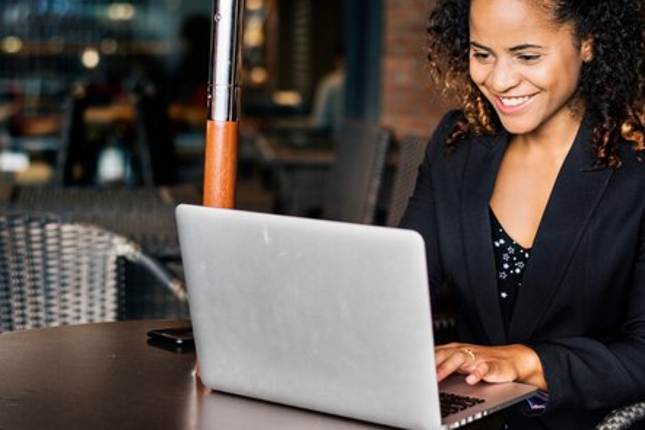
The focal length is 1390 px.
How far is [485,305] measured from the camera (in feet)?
8.09

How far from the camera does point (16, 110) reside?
30.7 feet

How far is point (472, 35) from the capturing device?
2461 mm

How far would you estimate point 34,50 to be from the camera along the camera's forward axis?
924 centimetres

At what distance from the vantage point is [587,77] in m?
2.52

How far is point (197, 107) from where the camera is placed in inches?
371

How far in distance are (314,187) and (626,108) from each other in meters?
3.79

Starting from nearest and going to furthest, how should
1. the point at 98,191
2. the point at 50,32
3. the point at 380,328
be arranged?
the point at 380,328, the point at 98,191, the point at 50,32

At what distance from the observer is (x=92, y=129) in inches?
352

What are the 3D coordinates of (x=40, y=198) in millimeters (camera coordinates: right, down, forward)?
(-954, -54, 4681)

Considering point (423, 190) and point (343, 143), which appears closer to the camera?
point (423, 190)

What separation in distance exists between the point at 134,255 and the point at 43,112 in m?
6.43

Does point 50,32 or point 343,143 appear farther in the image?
point 50,32

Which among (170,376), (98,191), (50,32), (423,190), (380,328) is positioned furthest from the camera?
(50,32)

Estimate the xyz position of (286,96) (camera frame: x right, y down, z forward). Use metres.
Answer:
(-0.25, -0.84, 9.86)

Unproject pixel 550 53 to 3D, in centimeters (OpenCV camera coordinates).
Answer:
(40, -28, 241)

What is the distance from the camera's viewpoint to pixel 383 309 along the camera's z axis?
69.0 inches

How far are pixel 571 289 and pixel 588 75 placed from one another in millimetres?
402

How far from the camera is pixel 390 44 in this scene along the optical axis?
8.20m

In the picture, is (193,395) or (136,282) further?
(136,282)

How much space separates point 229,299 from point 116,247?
51.5 inches

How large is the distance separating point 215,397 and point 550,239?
71 centimetres

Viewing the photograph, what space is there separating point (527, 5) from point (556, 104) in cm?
19
